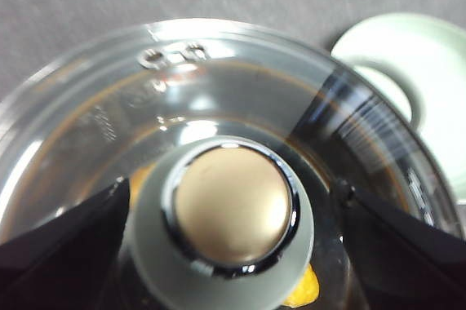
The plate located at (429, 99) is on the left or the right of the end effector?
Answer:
right
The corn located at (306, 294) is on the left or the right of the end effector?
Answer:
right
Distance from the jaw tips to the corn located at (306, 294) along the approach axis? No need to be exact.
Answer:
~5 centimeters
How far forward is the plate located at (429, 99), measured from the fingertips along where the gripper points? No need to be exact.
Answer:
~24 centimeters
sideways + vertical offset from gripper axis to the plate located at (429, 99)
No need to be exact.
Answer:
20 centimeters right and 5 centimeters down
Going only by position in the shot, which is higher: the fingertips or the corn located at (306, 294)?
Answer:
the fingertips
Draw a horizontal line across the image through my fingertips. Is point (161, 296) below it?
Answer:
yes
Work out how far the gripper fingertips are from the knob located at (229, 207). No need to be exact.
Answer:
~1 centimeter
